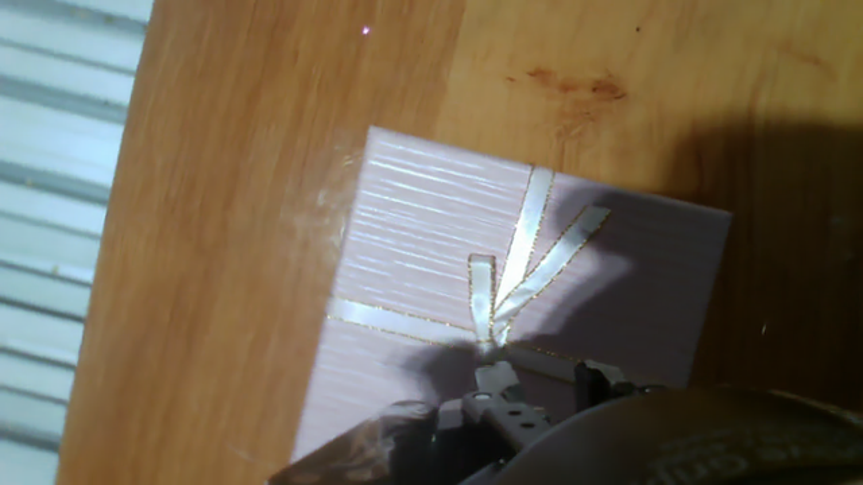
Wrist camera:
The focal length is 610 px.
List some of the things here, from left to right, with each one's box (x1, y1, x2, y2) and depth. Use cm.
white slatted radiator: [0, 0, 152, 485], 33.4 cm
pink gift box: [294, 128, 731, 459], 24.9 cm

